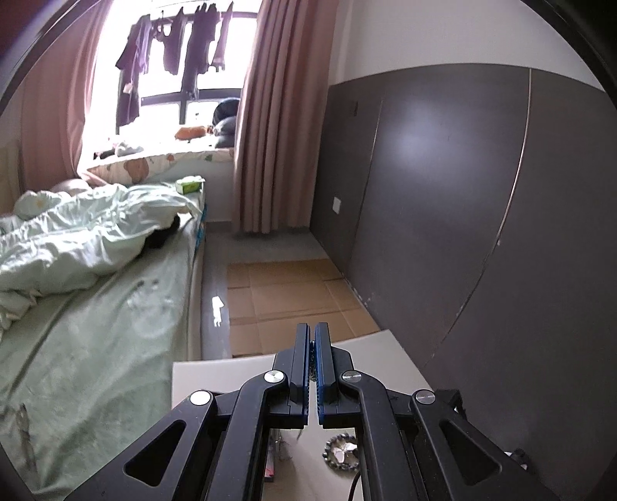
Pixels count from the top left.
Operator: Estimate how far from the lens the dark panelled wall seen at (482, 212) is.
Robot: 21.3in
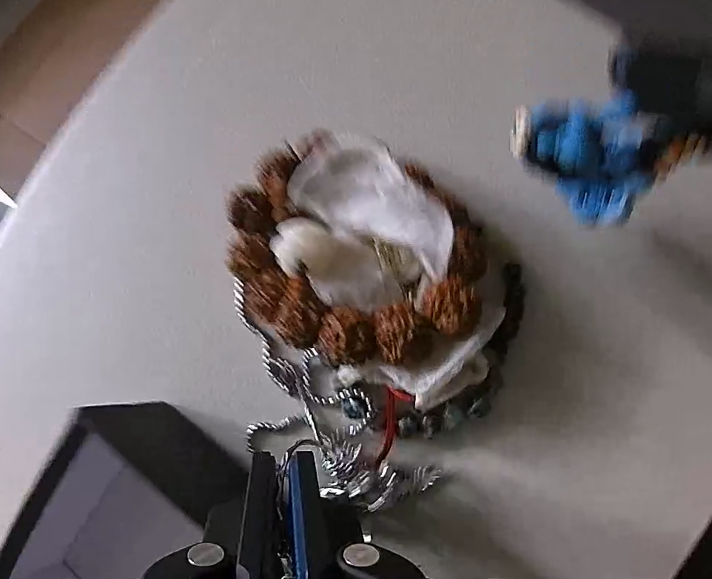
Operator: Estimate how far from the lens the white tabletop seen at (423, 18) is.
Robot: 7.3in
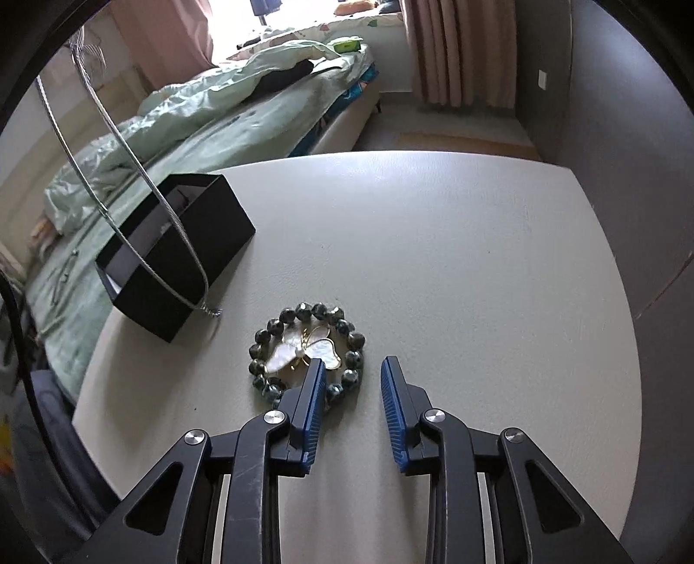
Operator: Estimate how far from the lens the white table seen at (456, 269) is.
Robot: 5.7in
